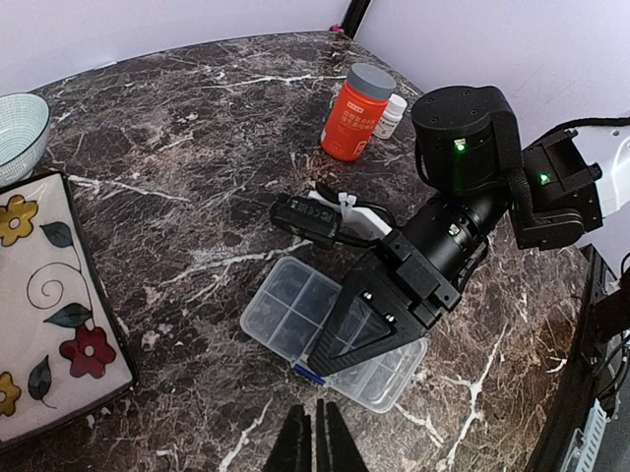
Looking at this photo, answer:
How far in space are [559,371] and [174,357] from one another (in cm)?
43.1

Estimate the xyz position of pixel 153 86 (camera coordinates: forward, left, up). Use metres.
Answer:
(0.375, 0.198, 0.195)

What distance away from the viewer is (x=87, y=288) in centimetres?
20.8

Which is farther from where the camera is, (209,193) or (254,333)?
(209,193)

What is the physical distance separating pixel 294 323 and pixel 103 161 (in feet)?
0.800

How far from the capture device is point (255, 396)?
0.733 ft

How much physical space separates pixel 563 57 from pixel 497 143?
0.489 meters

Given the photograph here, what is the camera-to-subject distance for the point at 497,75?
53.6 centimetres

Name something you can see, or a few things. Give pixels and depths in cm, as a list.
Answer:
- cells (298, 306): 24.7 cm

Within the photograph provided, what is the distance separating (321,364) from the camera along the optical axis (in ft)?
0.630

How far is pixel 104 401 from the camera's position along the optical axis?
172 millimetres

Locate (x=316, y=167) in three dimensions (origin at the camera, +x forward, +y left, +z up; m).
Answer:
(0.373, -0.011, 0.078)

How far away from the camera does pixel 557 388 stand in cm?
30.1

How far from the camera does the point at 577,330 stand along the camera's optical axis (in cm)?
36.7

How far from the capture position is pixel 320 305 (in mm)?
248

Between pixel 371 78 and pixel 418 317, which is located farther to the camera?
pixel 371 78

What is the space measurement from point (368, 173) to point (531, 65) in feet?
1.412

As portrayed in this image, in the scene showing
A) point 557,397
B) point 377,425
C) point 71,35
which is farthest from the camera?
point 71,35
